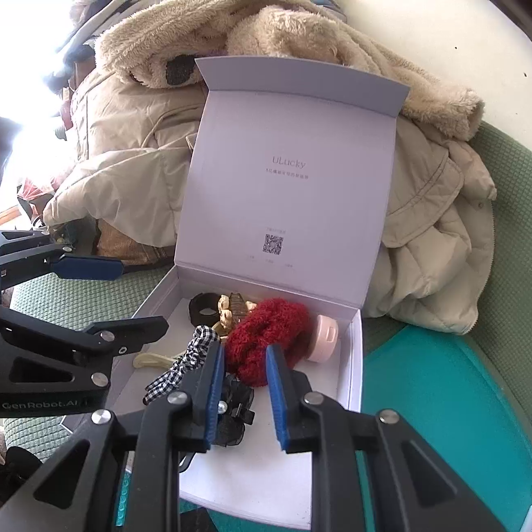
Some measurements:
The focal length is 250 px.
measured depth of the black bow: 0.193 m.
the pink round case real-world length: 0.049 m.
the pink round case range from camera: 0.237 m.
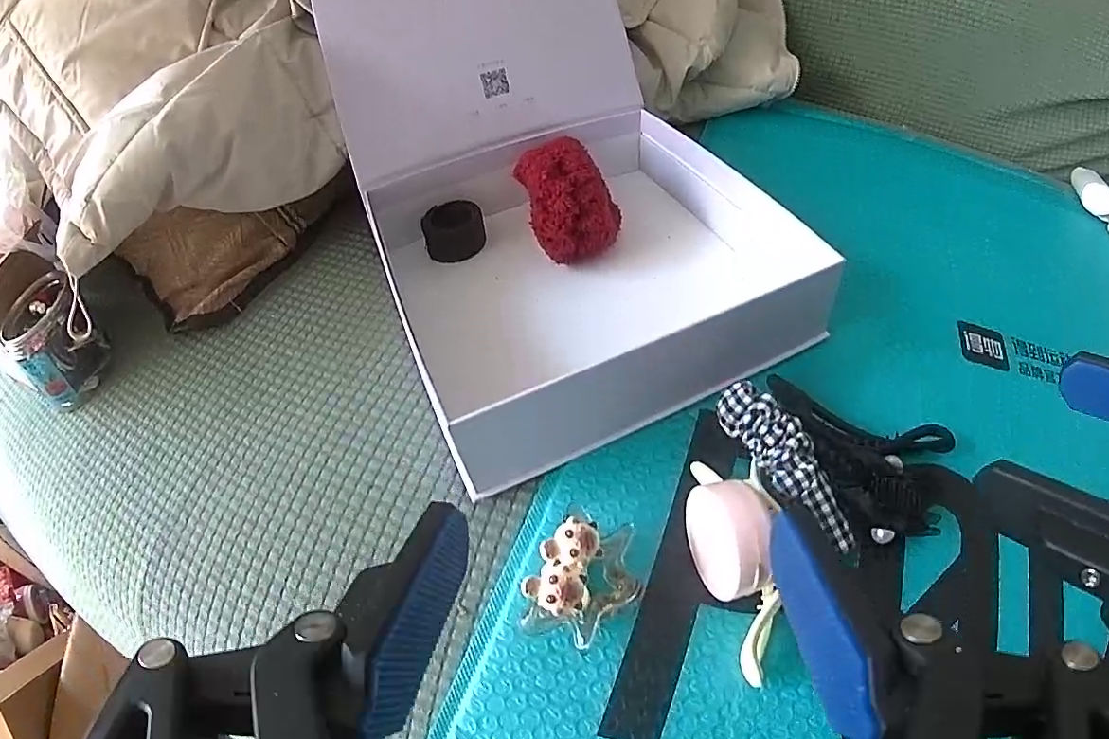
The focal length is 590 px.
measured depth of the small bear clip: 0.212 m.
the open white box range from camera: 0.293 m.
